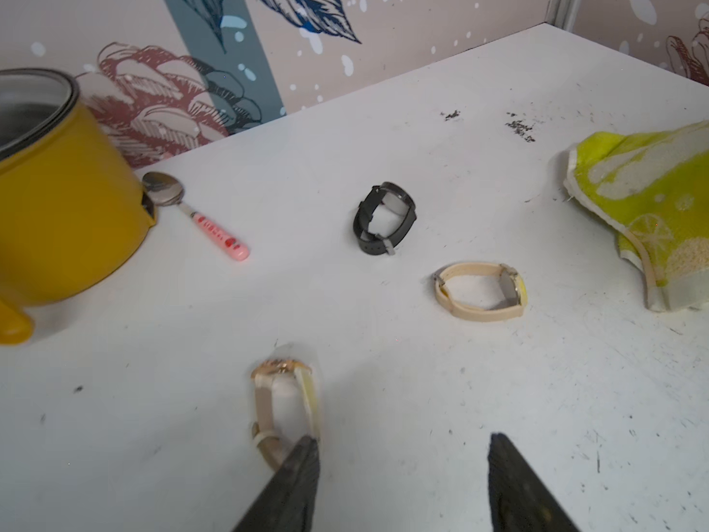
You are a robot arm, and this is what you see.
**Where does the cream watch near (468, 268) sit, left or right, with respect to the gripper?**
Right, judging by the image.

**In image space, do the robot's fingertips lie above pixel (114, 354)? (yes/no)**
No.

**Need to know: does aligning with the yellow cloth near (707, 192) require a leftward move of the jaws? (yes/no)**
no

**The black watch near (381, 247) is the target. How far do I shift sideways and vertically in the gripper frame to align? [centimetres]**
The in-plane displacement from the gripper axis to the black watch near (381, 247) amounts to 1.7 cm to the left and 3.3 cm down.

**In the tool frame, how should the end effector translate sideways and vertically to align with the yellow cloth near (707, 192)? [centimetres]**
Shift 21.3 cm to the right and 2.7 cm up.

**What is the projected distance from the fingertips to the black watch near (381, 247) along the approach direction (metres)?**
0.208 m or so.

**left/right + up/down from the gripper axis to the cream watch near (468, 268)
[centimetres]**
Aligning the claw with the cream watch near (468, 268) in the gripper's frame takes 5.9 cm to the right and 4.3 cm down.

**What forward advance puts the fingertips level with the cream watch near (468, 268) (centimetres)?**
18.6 cm or so.

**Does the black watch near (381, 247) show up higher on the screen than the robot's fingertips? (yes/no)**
Yes.

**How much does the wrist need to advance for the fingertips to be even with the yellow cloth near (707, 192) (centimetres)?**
About 16.0 cm along the axis.

